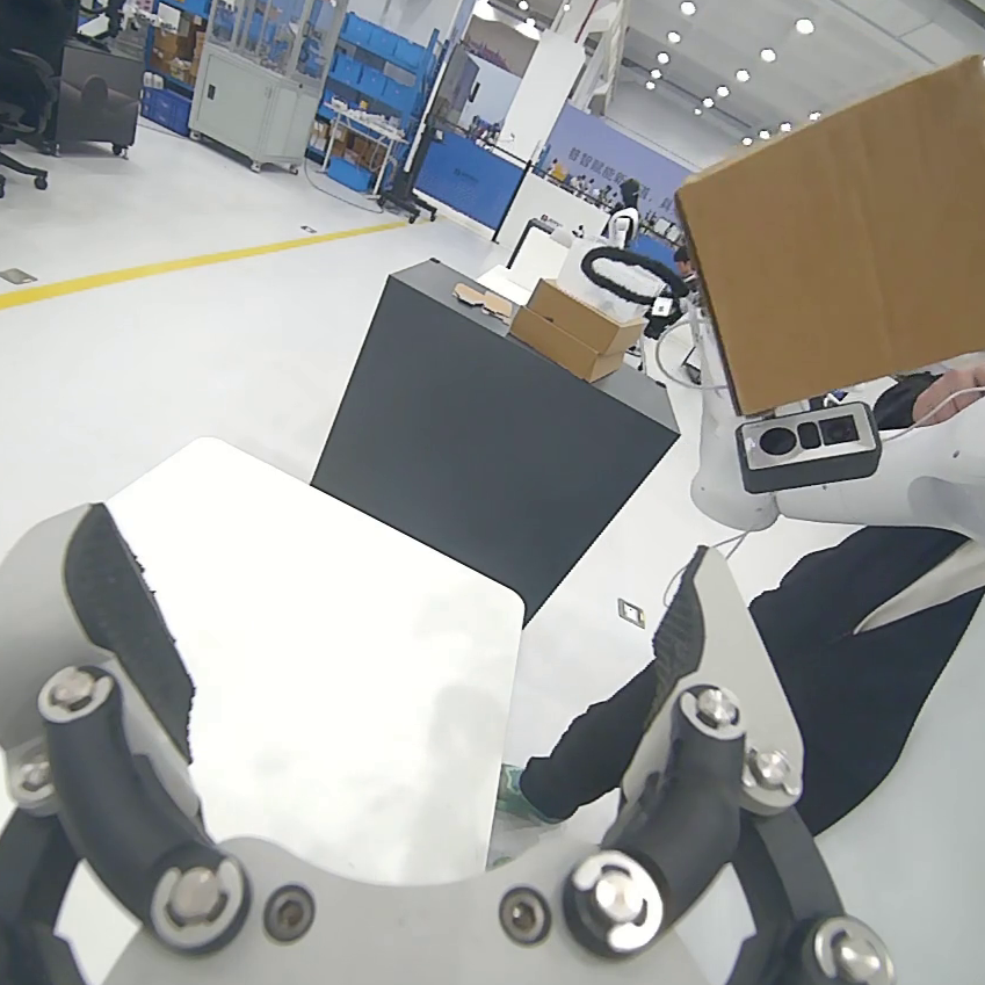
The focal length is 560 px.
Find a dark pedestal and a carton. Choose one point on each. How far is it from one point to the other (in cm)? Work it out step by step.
Dark pedestal: at (486, 429), depth: about 129.2 cm
Carton: at (854, 237), depth: about 15.0 cm
Gap across the image: about 14.9 cm
Depth gap = 129.2 - 15.0 = 114.2 cm
Straight-line distance = sqrt(gap across the image^2 + depth gap^2) = sqrt(14.9^2 + 114.2^2) = 115.2 cm
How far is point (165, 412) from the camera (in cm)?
197.8
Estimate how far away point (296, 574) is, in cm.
75.3
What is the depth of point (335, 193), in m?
5.63
